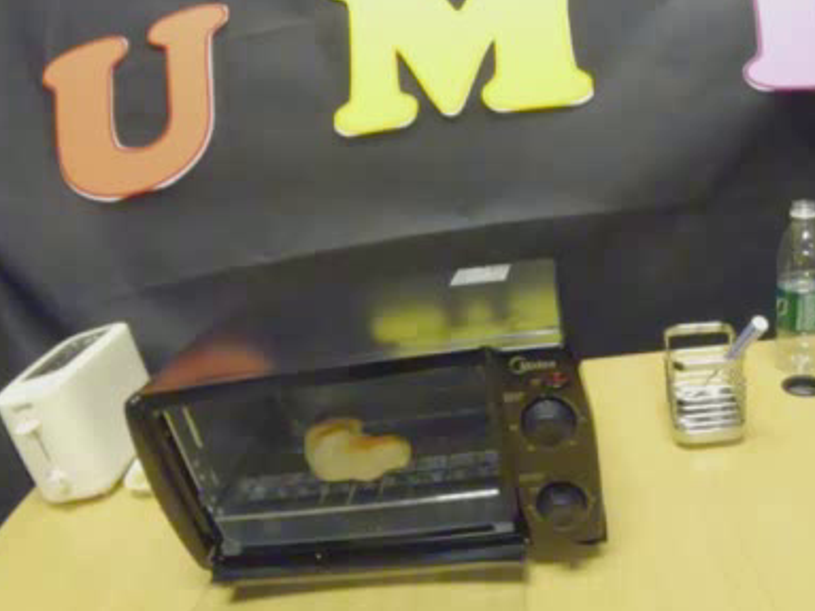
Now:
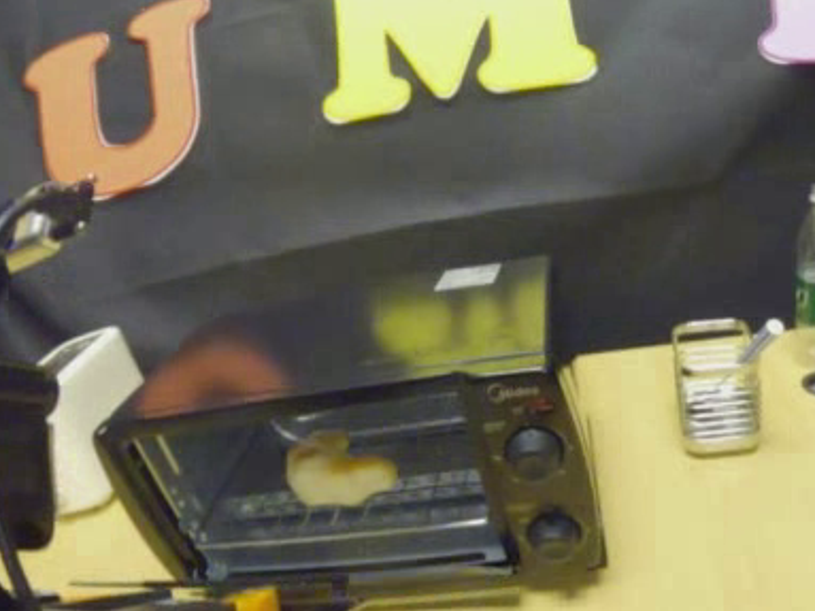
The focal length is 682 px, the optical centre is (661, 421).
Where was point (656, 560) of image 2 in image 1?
[653, 545]
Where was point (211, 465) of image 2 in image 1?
[231, 441]
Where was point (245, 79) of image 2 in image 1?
[259, 89]
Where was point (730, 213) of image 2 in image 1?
[716, 230]
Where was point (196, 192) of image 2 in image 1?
[206, 197]
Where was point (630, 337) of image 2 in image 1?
[621, 342]
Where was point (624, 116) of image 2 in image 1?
[617, 136]
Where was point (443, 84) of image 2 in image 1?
[449, 101]
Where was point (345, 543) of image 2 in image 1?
[360, 516]
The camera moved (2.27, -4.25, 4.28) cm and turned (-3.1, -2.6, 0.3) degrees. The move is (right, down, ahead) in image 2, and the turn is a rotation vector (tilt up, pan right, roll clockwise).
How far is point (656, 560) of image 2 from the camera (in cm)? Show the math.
Match in image 1: (653, 545)
Lens distortion: too large to triangulate
Depth by eye: about 50.4 cm
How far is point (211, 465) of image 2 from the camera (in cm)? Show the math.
Match in image 1: (231, 441)
Lens distortion: too large to triangulate
Depth by eye: about 48.3 cm
